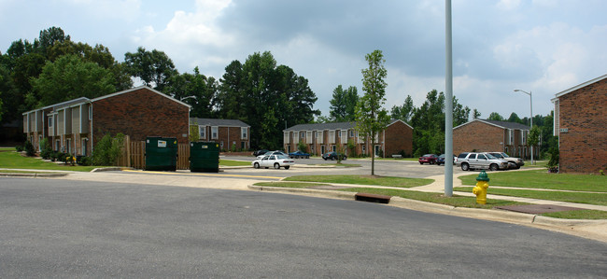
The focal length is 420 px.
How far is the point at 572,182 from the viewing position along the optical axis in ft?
69.8

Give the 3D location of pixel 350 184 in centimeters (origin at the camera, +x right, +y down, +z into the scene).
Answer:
(200, 190, 1783)

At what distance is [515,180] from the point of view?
21531 mm

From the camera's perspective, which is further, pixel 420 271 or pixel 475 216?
pixel 475 216

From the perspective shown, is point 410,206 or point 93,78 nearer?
point 410,206

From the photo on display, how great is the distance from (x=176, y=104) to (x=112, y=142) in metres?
12.8

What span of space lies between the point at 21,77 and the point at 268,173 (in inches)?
2867

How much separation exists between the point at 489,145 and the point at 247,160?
1540 inches

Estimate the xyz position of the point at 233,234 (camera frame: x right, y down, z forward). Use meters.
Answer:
(-1.21, 1.66, 7.32)

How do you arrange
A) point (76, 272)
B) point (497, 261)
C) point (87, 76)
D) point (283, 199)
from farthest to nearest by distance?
1. point (87, 76)
2. point (283, 199)
3. point (497, 261)
4. point (76, 272)

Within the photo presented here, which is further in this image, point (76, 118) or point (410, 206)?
point (76, 118)

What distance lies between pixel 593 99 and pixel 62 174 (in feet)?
107

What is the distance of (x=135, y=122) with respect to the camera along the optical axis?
40.2 meters

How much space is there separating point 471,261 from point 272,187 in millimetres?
10833

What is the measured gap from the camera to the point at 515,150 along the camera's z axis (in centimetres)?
7031

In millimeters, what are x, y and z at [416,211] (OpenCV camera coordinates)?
(3053, 1935, 11328)

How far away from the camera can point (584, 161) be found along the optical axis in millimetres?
28547

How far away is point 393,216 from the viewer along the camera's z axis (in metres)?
9.91

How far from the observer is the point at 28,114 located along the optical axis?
2290 inches

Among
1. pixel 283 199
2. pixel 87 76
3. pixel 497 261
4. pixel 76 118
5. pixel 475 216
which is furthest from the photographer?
pixel 87 76

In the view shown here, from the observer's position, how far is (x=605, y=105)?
27.8 metres

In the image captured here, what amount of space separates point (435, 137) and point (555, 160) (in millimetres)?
44867

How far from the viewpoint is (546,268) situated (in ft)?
18.4
